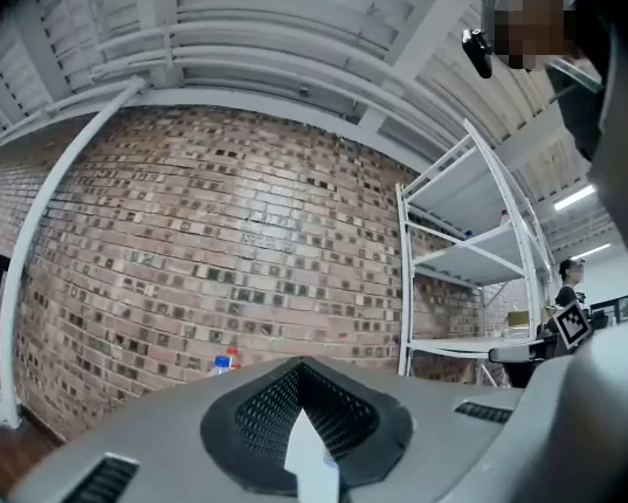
[request] Say the depth of the point at (444,243). Reply in plain English.
[reply] The camera depth at the point at (444,243) is 120.1 centimeters.
[request] Can you tell if the point at (259,150) is closer to the camera than the point at (240,228)? Reply YES or NO.
[reply] NO
[request] The point at (246,151) or the point at (289,125), farther from camera? Reply in plain English.
[reply] Of the point at (246,151) and the point at (289,125), the one farther from the camera is the point at (289,125).
[request] Hey, which is nearer the camera, the point at (246,163) or the point at (201,191)? Reply in plain English.
[reply] Checking the point at (246,163) against the point at (201,191), the one with less depth is the point at (201,191).
[request] Work out how far the point at (444,243) is from the point at (240,228). Reply in plain English.
[reply] The real-world distance between the point at (444,243) and the point at (240,228) is approximately 140.6 centimeters.
